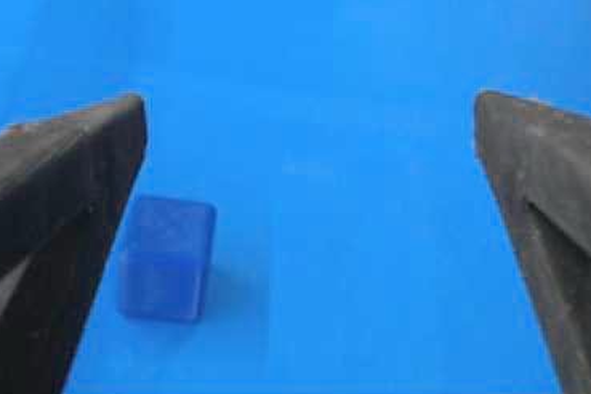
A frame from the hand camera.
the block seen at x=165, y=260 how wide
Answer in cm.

3.6 centimetres

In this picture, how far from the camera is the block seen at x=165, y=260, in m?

0.439 metres

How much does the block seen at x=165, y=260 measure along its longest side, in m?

0.056 metres

